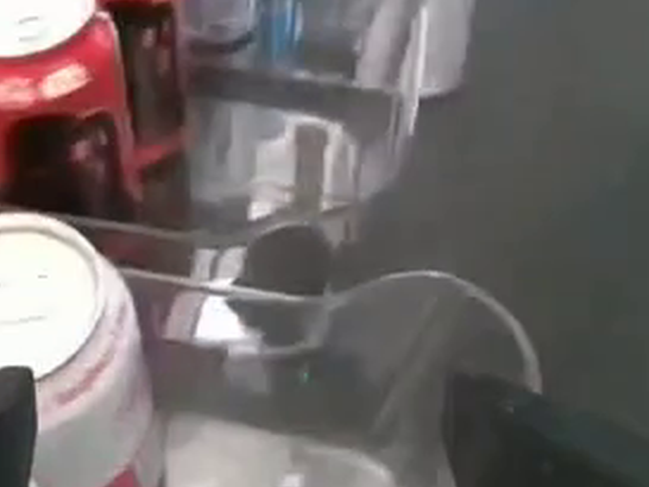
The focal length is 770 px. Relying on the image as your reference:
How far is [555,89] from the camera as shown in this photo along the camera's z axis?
0.443 m

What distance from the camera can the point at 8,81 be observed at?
0.246 meters

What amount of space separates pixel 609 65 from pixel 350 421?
26.5cm

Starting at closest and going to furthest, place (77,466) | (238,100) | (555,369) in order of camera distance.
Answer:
(77,466) < (555,369) < (238,100)

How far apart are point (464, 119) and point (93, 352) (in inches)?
11.11

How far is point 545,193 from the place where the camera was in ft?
1.293

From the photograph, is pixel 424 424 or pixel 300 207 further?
pixel 300 207

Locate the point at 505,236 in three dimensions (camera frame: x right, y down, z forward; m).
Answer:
(0.080, -0.003, 0.375)

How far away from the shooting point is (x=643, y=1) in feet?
1.628

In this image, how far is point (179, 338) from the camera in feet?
1.035

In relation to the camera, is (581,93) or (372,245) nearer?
(372,245)

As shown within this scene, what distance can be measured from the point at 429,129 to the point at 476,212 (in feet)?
0.192

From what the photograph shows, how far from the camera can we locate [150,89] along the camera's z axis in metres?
0.335

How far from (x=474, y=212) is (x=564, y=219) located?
40 mm

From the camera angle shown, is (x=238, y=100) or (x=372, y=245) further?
(x=238, y=100)

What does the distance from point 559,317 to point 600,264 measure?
1.44 inches

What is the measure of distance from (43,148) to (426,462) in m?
0.185

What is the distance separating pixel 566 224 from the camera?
383mm

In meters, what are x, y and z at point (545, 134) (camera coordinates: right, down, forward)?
(0.108, -0.055, 0.419)

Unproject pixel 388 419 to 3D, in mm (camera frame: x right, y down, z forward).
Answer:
(24, 70, 311)

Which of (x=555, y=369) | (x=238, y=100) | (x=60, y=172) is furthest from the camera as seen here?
(x=238, y=100)

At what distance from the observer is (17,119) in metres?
0.254

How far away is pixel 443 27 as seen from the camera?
18.50 inches
